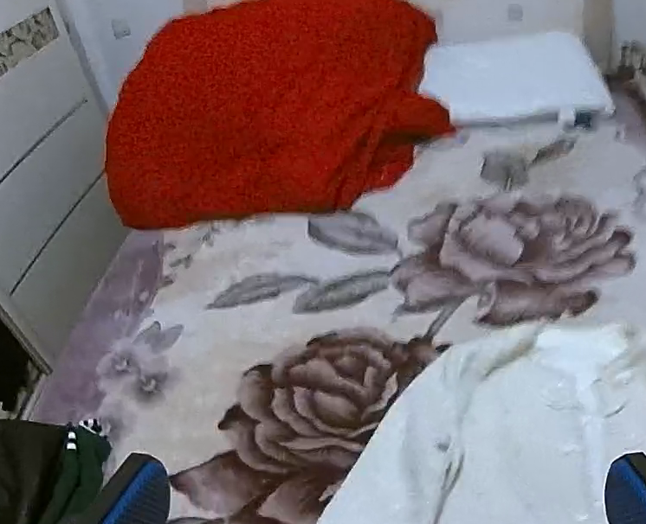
the white fluffy jacket at (x=511, y=494) distance from lens ... 0.62m
d(the rose-pattern blanket at (x=346, y=321), the white pillow at (x=511, y=79)) ... 0.93m
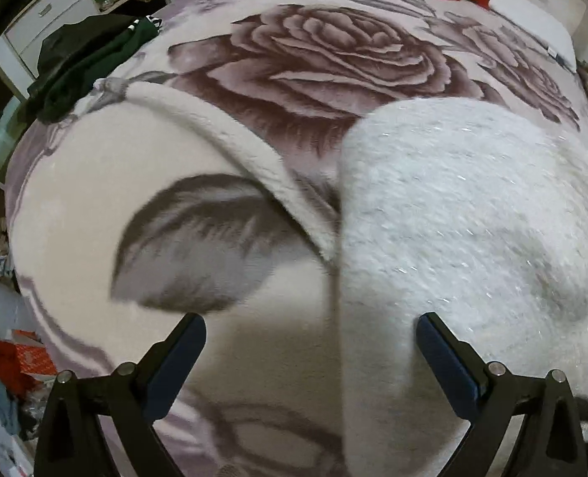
the rose-print blanket at (x=341, y=60) distance from lens ... 0.28m
d(the rose-print blanket at (x=341, y=60), pixel (x=108, y=157)) ... 0.32m
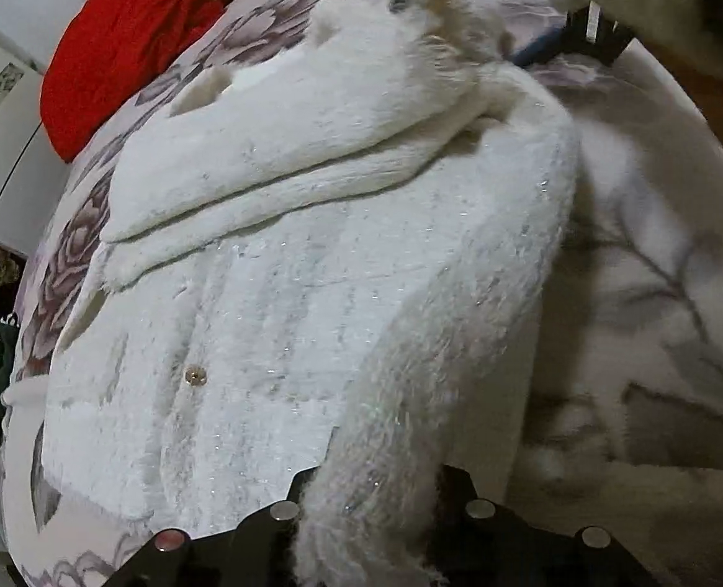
pixel (x=587, y=559) distance from lens ... 0.05m
d(the fluffy white sweater at (x=313, y=288), pixel (x=303, y=317)) ... 0.02m
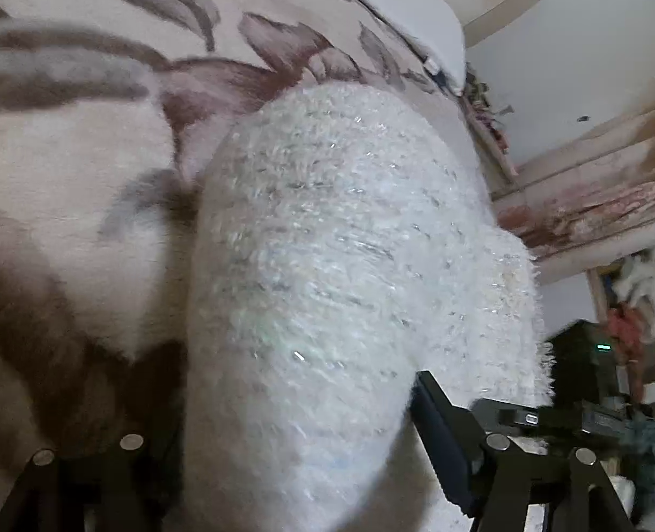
the fuzzy white sweater at (x=335, y=257) distance from lens ... 0.08m
d(pixel (x=535, y=429), the fuzzy white sweater at (x=335, y=257)) ... 0.18m
